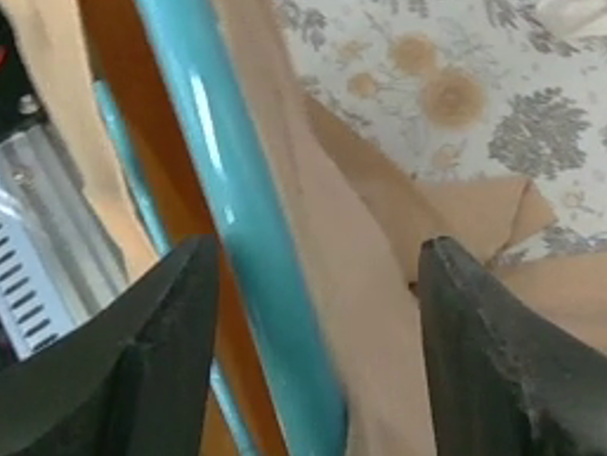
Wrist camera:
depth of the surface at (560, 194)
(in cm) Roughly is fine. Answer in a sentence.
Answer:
The surface at (560, 194) appears at a camera distance of 55 cm.
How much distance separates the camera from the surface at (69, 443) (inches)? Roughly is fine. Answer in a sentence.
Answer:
In camera coordinates, the surface at (69, 443) has a depth of 3 in.
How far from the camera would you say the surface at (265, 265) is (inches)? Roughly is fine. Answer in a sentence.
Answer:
The range from the camera to the surface at (265, 265) is 6 in.
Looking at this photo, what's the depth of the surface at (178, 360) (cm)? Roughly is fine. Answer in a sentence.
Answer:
Seen from the camera, the surface at (178, 360) lies at a depth of 11 cm.
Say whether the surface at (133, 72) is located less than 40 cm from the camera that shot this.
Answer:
yes
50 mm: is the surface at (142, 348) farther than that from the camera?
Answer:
yes
